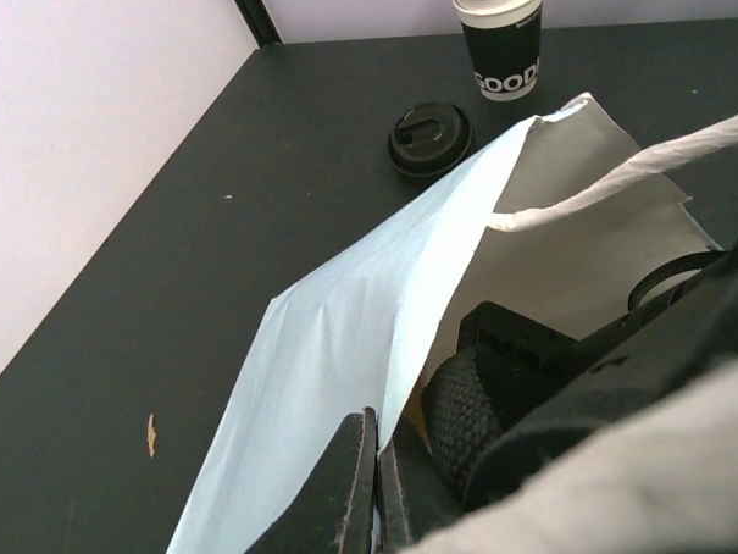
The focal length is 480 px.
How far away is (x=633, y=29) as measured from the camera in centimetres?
52.0

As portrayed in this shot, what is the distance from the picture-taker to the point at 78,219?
60.4 centimetres

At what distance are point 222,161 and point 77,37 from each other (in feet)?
0.701

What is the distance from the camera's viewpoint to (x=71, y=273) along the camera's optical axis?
607 mm

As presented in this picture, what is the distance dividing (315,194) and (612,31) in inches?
15.12

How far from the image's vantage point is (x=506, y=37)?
456 millimetres

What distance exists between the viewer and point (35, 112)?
1.774 ft

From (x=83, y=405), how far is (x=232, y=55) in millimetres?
574

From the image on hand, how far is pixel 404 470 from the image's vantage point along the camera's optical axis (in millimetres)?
67

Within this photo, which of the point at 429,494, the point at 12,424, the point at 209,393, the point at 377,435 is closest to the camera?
the point at 429,494

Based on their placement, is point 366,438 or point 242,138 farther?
point 242,138

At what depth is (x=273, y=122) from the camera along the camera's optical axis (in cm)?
64.3

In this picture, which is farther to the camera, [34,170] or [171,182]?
[171,182]

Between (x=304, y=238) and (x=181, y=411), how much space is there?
0.668 feet

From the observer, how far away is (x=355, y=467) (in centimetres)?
6.9

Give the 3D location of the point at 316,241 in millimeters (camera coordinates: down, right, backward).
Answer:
(-37, -54, -495)

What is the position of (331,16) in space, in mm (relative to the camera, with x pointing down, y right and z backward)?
(-409, -59, -746)

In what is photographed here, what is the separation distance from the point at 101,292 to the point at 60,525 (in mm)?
252

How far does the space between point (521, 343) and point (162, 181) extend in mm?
610

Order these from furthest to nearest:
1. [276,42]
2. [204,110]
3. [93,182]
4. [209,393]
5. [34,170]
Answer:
[276,42]
[204,110]
[93,182]
[34,170]
[209,393]

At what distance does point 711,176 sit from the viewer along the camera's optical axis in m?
0.391

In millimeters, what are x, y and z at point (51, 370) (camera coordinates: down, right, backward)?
(101, -342, -515)

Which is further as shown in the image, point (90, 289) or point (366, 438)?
point (90, 289)
